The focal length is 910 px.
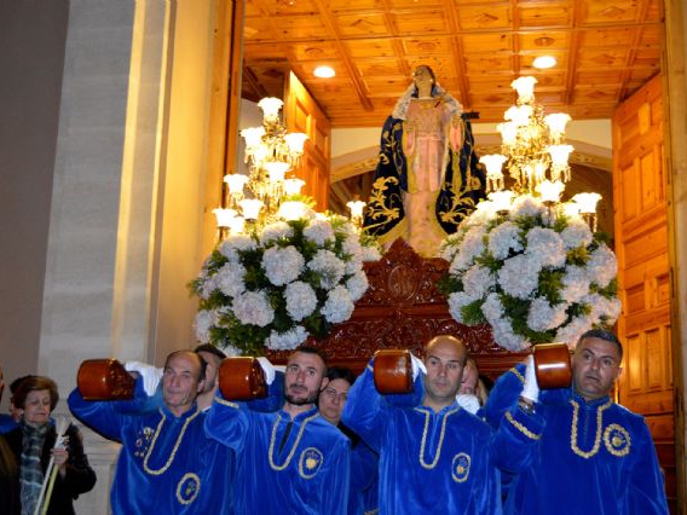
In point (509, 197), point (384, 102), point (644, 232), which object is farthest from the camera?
point (384, 102)

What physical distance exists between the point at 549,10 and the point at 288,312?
5.90 metres

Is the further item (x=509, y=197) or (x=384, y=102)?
(x=384, y=102)

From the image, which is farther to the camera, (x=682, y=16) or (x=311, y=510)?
(x=682, y=16)

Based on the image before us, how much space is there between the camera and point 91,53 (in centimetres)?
599

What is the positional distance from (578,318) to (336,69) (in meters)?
7.10

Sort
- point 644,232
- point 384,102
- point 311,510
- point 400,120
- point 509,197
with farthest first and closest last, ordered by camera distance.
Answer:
point 384,102
point 644,232
point 400,120
point 509,197
point 311,510

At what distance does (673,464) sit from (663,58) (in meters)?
4.29

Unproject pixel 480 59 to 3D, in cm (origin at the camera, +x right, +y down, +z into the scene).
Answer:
(166, -239, 1098)

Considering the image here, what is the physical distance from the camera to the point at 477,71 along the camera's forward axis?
448 inches

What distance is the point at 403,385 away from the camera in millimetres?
3197

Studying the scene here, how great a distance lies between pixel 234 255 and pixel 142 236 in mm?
866

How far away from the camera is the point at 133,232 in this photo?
5.87 meters

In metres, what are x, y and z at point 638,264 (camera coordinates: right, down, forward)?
(3.28, 0.07, 10.15)

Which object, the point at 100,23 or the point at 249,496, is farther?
the point at 100,23

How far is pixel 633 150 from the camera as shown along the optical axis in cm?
1066

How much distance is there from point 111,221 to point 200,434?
213 cm

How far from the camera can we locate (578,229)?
4.97 meters

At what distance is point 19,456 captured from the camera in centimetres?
451

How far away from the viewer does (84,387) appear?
3551mm

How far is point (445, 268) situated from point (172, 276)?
1.98m

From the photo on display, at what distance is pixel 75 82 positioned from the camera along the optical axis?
5.96m

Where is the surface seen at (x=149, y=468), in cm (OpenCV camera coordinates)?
(-84, 91, 392)
